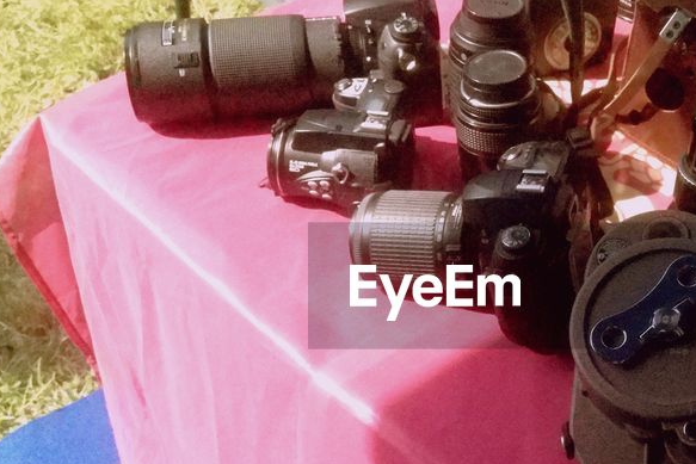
* **depth to the camera lens at (219, 68):** 1.2 metres
